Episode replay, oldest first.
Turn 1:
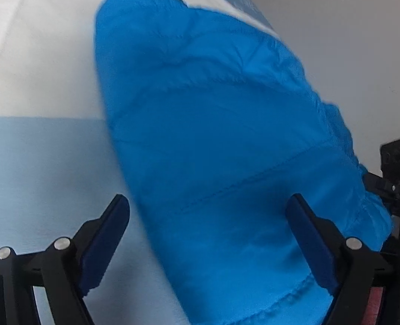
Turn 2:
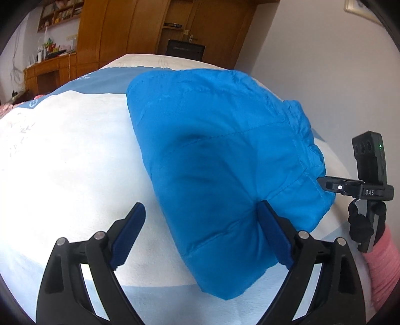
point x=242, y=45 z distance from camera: 209 cm
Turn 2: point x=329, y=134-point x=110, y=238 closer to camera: point x=110, y=238
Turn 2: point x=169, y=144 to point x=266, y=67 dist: 208 cm
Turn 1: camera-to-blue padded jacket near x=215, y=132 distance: 14 cm
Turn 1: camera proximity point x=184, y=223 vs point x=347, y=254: point x=347, y=254
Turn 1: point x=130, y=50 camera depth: 15 cm
